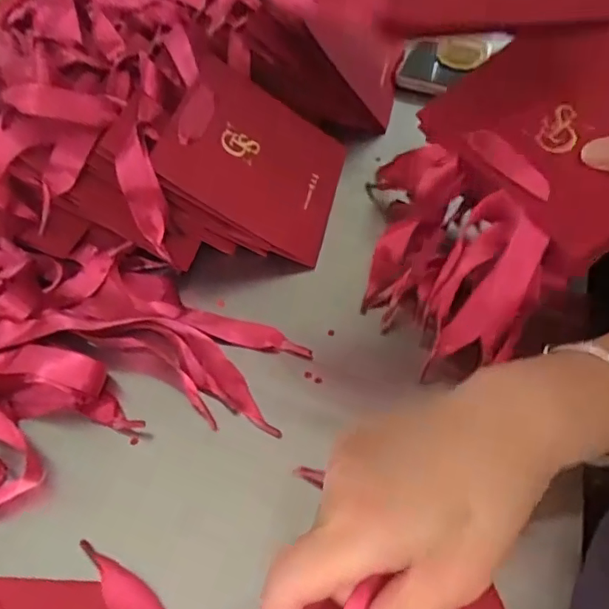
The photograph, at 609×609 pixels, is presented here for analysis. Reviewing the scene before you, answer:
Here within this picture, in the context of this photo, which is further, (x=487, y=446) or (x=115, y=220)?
(x=115, y=220)

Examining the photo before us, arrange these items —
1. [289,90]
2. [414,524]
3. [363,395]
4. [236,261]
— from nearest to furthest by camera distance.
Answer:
[414,524]
[236,261]
[289,90]
[363,395]

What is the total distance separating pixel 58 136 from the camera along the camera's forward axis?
14.65 inches

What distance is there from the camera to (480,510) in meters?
0.207

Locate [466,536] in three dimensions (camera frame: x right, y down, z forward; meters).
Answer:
(0.061, 0.087, 0.204)

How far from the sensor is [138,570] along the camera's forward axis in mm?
442

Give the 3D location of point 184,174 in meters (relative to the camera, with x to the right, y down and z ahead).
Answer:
(-0.084, -0.091, 0.381)

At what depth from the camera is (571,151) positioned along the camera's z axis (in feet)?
1.032

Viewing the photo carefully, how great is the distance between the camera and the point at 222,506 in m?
0.499

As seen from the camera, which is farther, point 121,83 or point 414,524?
point 121,83

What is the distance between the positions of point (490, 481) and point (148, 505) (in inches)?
13.74

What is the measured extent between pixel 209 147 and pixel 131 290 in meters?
0.120

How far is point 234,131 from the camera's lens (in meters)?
0.424

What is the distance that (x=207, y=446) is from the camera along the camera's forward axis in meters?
0.515

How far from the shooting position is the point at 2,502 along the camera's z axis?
1.011 ft

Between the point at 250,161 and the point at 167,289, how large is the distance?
120mm

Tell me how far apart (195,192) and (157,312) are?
8.8 cm

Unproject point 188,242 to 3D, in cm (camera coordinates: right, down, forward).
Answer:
(-8.9, -4.7, 41.5)

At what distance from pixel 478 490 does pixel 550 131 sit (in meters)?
0.224

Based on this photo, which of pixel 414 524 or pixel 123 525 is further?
pixel 123 525

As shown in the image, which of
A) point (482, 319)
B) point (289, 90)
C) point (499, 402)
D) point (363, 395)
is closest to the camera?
point (499, 402)

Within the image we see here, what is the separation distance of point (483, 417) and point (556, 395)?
0.036 metres

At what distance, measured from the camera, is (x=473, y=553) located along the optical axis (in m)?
0.204
